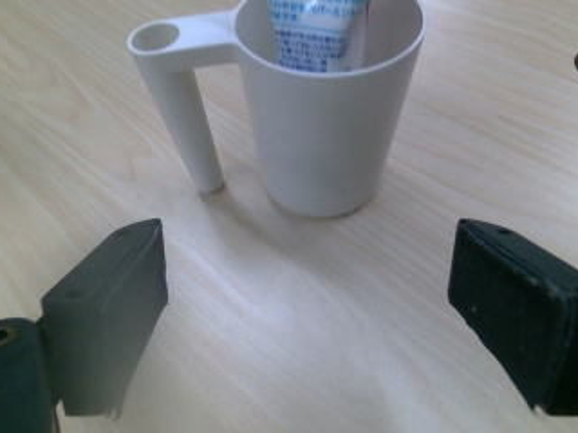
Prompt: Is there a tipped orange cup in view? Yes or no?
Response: no

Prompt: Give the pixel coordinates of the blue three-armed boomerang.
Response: not in this picture

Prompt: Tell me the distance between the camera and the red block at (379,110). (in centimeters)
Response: red block not visible

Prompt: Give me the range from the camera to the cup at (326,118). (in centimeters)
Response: 15.6

